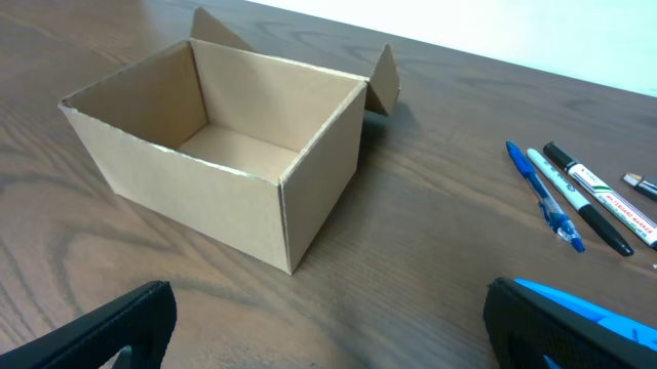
> In a 1x2 grid whose cells are indexed by increasing x, which cell contains the blue pen at column 559, row 223, column 1 or column 0?
column 1
> Is a small leftward camera yaw a good way to centre the box at column 218, row 127?
yes
> Should a stitched panorama frame go on the right or left edge to reveal more space on the side of the gripper opposite the blue pen at column 559, row 223?
left
